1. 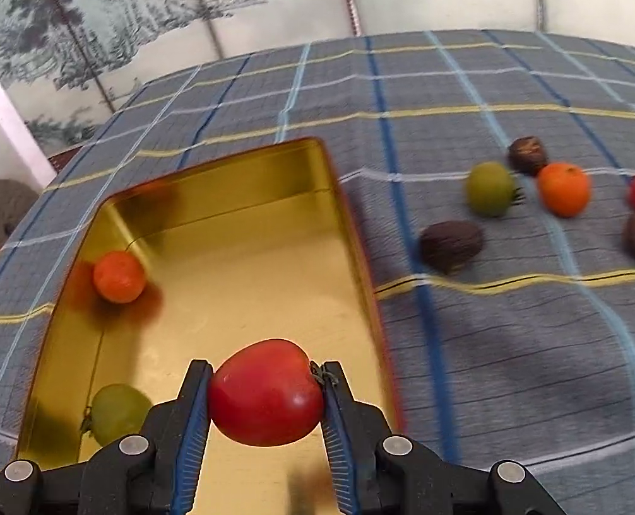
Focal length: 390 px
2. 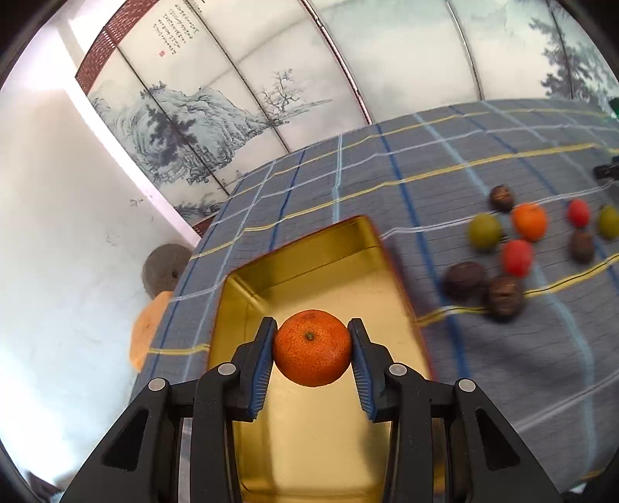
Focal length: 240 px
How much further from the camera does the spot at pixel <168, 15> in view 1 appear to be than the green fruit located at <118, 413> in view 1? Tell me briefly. By about 83.5 centimeters.
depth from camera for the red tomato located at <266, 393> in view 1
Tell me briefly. Looks like 9.4 centimeters.
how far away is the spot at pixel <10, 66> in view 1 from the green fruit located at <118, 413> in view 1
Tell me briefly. Straight line: 166.5 centimeters.
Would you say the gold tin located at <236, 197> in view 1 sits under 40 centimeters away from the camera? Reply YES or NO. YES.
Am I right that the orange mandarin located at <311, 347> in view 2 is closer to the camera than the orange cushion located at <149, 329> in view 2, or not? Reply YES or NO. YES.
